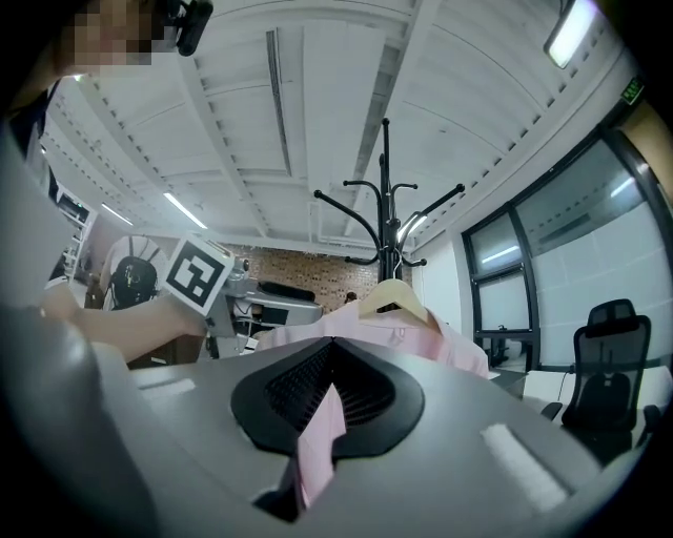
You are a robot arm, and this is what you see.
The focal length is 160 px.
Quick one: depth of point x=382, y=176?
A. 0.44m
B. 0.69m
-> A.
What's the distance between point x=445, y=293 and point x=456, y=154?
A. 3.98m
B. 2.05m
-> B.
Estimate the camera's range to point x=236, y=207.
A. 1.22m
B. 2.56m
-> B.
